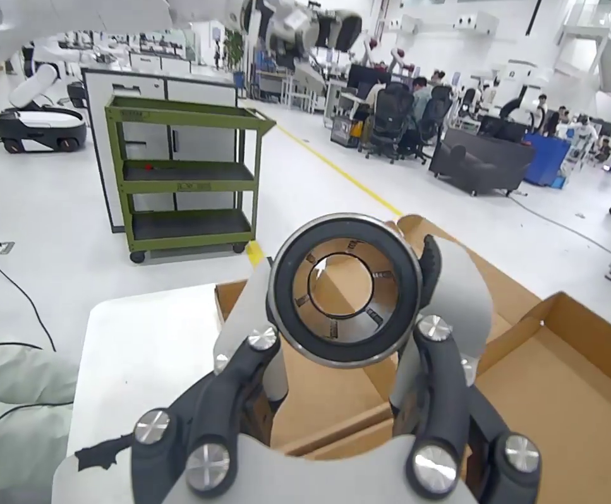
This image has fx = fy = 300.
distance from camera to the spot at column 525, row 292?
0.43 meters

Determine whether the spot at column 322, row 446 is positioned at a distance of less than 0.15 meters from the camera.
no

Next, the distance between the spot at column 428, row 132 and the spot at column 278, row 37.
3.38 meters

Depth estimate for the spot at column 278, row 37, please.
0.39 meters

